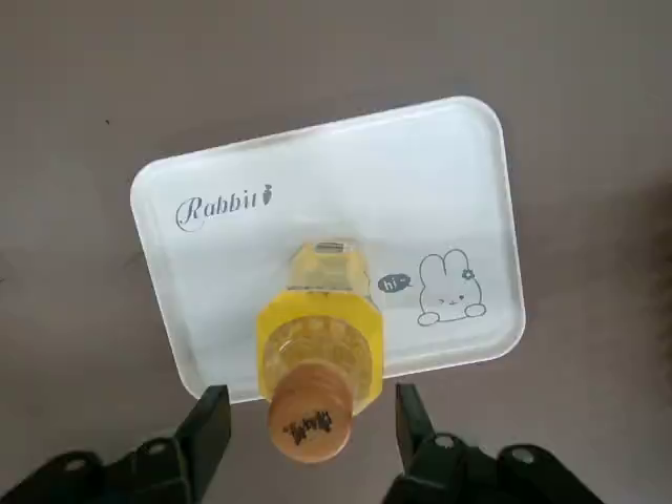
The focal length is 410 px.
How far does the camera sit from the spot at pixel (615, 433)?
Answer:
0.370 m
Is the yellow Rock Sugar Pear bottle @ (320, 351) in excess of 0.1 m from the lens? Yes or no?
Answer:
yes
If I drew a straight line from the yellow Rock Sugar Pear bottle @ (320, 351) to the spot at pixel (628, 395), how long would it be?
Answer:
0.351 m
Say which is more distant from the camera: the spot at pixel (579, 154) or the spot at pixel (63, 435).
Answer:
the spot at pixel (63, 435)
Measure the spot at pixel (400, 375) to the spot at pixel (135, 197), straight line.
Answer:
0.277 m
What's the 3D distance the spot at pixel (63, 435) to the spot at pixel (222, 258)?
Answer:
0.238 m
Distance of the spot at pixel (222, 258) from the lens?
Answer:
0.350 m
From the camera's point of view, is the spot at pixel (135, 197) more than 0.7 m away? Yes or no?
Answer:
no
